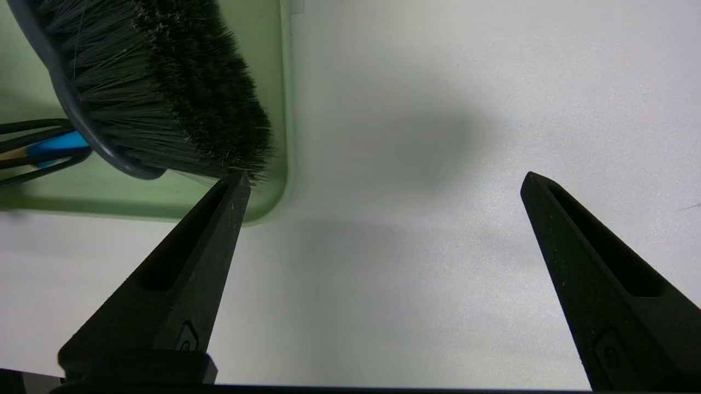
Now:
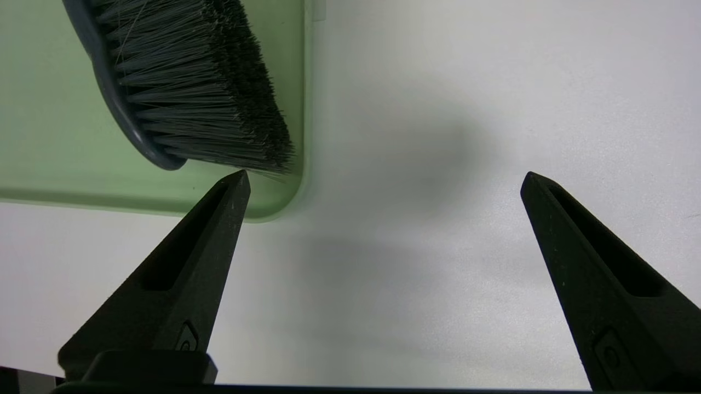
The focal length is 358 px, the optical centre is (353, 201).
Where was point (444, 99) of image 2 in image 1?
[429, 94]
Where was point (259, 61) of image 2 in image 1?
[231, 55]
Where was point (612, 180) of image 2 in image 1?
[604, 175]
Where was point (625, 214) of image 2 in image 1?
[616, 209]
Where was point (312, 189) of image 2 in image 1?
[297, 191]
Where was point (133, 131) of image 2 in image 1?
[103, 147]
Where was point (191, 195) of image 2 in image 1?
[176, 198]
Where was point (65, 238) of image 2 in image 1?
[52, 245]
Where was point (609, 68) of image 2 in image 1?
[603, 56]
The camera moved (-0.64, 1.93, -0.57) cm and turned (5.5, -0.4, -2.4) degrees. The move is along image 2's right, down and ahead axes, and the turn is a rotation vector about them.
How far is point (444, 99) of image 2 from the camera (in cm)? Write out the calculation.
In image 1: (429, 94)
Lens distortion: small
With the camera's turn undone = (429, 94) rotated by (-5.5, 0.4, 2.4) degrees = (433, 134)
Parallax in y = 134 - 99 = 35 px
Pixels from centre = 134 - 201 = -67 px
Depth = (focal length * move down - pixels from centre * move ahead) / parallax = (358 * 1.93 - (-67) * (-0.57)) / 35 = (690.94 - 38.19) / 35 = 652.75 / 35 = 18.6 cm
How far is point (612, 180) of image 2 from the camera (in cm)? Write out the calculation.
In image 1: (604, 175)
Lens distortion: small
With the camera's turn undone = (604, 175) rotated by (-5.5, 0.4, 2.4) degrees = (608, 220)
Parallax in y = 220 - 180 = 40 px
Pixels from centre = 220 - 201 = 19 px
Depth = (focal length * move down - pixels from centre * move ahead) / parallax = (358 * 1.93 - 19 * (-0.57)) / 40 = (690.94 - (-10.83)) / 40 = 701.77 / 40 = 17.5 cm
